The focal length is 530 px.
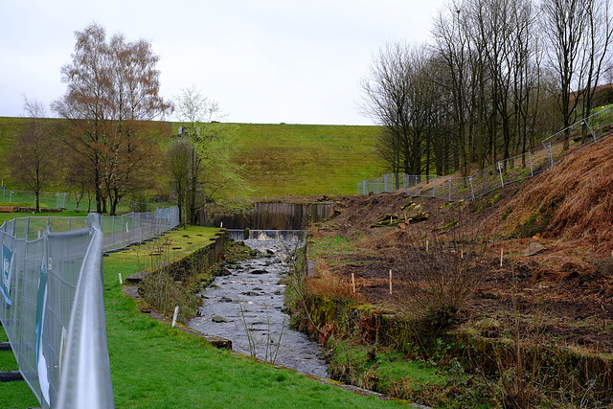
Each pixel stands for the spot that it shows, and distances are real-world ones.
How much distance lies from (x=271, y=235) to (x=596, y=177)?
31.0m

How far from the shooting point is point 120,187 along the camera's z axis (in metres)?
38.6

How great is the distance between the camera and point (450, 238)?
18.9m

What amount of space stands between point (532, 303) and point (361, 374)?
10.9 feet

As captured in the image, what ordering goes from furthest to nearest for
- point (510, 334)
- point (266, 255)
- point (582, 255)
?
point (266, 255) > point (582, 255) > point (510, 334)

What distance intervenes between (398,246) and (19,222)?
11955mm

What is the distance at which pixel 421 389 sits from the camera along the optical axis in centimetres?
732

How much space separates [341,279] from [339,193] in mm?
52671

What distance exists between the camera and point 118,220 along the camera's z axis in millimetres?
23578

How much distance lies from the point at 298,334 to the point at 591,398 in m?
7.12

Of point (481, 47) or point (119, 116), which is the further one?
point (119, 116)

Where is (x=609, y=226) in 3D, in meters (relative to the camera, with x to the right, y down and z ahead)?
(7.67, 0.56, 13.31)

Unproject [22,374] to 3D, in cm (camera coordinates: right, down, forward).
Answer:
(-343, 206, 635)

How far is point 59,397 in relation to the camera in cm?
88

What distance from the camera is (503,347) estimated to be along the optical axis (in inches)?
283

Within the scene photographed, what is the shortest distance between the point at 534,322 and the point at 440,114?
1526 inches

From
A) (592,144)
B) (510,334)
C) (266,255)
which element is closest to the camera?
(510,334)

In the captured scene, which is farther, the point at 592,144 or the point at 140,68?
the point at 140,68

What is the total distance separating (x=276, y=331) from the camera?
40.9 ft

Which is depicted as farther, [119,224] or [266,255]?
[266,255]

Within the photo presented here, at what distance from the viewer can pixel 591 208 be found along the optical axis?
14.6m

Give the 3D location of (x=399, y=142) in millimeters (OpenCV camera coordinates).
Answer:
(8089, -5393, 45562)

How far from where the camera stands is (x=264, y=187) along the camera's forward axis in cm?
6625
